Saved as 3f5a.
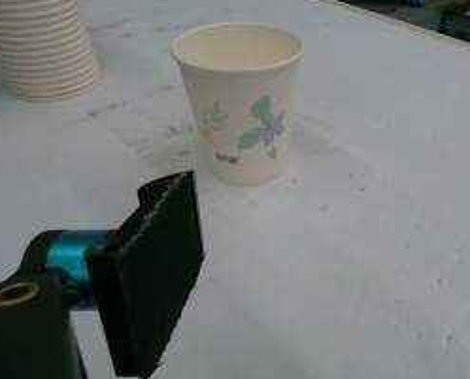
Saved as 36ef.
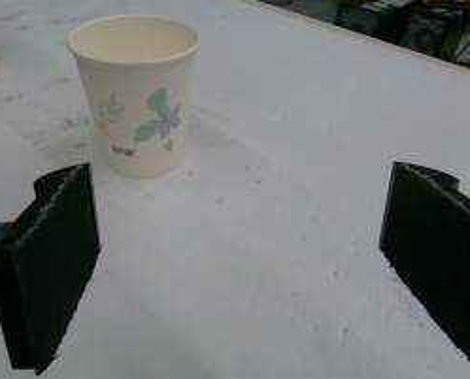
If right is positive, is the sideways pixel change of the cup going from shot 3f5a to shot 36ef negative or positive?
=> Negative
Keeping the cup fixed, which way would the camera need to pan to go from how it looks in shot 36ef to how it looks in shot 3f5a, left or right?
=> Left
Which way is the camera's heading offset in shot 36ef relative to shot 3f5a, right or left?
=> Right
